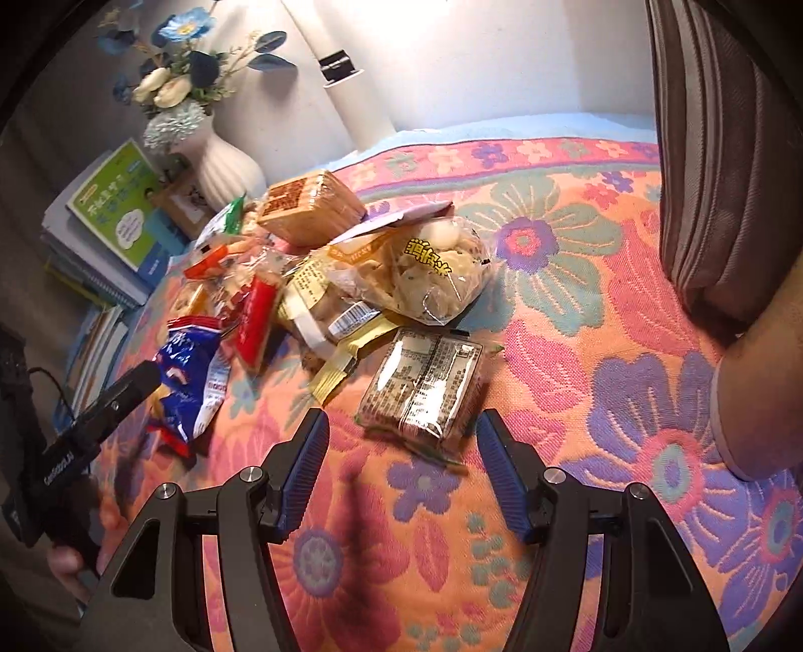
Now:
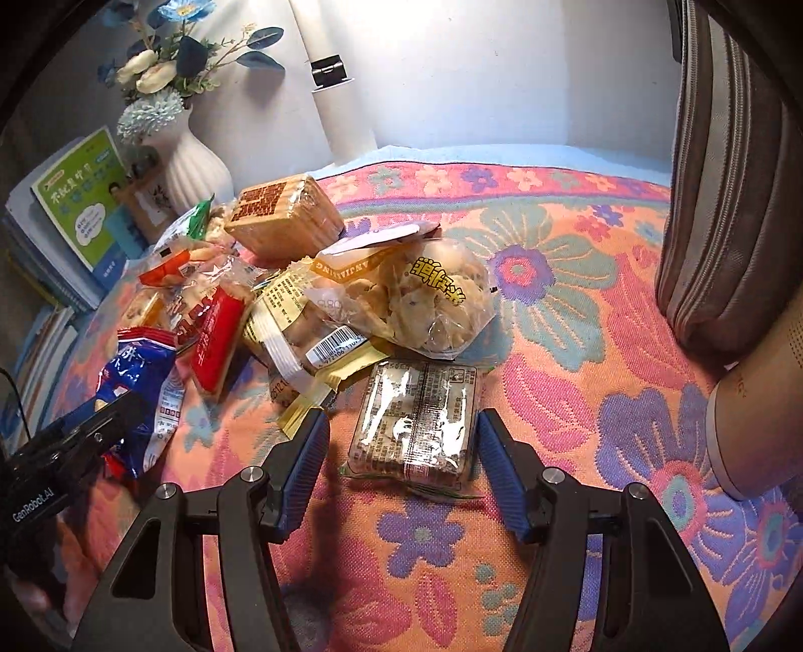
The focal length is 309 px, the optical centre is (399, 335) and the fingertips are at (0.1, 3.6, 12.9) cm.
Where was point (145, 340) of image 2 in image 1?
[193, 326]
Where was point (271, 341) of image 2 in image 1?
[300, 318]
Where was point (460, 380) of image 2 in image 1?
[466, 355]
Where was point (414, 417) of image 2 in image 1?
[417, 381]
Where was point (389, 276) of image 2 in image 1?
[389, 257]
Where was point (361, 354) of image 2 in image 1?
[376, 325]
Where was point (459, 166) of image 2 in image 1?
[470, 144]
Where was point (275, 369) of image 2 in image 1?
[303, 342]
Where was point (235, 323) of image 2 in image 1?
[269, 306]
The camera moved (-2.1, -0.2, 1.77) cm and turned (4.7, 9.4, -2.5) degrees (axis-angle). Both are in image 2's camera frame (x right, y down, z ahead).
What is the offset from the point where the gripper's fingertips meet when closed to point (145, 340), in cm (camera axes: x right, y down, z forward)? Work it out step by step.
In image 1: (193, 326)
Lens distortion: too large to triangulate
Depth by eye: about 14.6 cm
Right of the camera: about -16.0 cm
Down from the camera: about 0.3 cm
From the fingertips = (right, down, depth) - fingertips = (-16.0, 0.3, 14.6) - (0.1, 3.6, 12.9) = (-16.1, -3.3, 1.7) cm
Would the fingertips close on that exact spot? no
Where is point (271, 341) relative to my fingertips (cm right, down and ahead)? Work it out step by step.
In image 1: (300, 318)
Lens distortion: too large to triangulate
Depth by eye: about 13.4 cm
Right of the camera: about -5.9 cm
Down from the camera: about 0.3 cm
From the fingertips = (right, down, depth) - fingertips = (-5.9, 0.3, 13.4) - (0.1, 3.6, 12.9) = (-6.0, -3.3, 0.5) cm
Would the fingertips close on that exact spot? no
